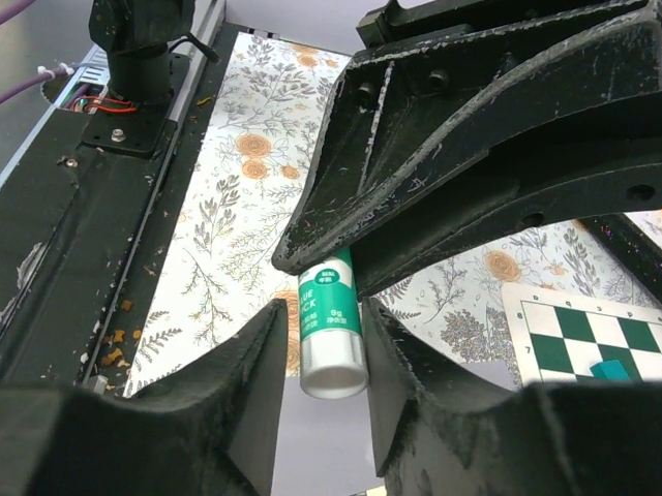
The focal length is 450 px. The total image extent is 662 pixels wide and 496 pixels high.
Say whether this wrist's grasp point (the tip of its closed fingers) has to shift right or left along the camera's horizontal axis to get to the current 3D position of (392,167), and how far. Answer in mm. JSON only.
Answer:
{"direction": "right", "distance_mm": 22}

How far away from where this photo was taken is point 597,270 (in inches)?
20.10

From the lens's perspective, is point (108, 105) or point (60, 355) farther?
point (108, 105)

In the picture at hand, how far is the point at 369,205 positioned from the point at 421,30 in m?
0.068

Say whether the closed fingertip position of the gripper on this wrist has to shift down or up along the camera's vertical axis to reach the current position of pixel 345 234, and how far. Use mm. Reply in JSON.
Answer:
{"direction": "up", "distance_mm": 24}

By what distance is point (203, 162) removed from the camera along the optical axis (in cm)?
47.3

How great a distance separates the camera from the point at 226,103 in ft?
1.793

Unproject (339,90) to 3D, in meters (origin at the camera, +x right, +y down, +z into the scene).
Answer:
(0.003, -0.058, 0.166)

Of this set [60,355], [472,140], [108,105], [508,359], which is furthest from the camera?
[108,105]

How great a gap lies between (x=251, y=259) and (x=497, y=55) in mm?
307

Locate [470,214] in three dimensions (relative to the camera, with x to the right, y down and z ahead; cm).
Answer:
(4.7, -1.1, 15.2)

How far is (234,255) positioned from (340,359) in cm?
30.0

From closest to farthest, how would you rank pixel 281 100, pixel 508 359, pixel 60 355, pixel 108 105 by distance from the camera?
pixel 60 355, pixel 508 359, pixel 108 105, pixel 281 100

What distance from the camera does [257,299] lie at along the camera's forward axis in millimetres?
384

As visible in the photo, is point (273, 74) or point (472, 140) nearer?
point (472, 140)

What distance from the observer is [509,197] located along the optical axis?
148mm

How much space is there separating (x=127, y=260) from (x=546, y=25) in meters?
0.355

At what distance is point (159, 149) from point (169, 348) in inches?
9.02

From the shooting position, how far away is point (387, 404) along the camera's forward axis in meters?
0.075

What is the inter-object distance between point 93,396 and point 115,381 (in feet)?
1.076

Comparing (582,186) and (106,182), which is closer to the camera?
(582,186)

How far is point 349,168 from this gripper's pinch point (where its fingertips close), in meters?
0.048

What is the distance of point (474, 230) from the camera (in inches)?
6.07

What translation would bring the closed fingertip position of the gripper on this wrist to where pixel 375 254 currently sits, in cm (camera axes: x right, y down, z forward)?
(1.9, -1.8, 1.2)

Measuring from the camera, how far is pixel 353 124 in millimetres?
166

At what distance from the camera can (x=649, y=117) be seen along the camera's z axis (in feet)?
0.432

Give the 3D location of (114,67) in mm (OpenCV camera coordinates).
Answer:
(-225, -188, 461)
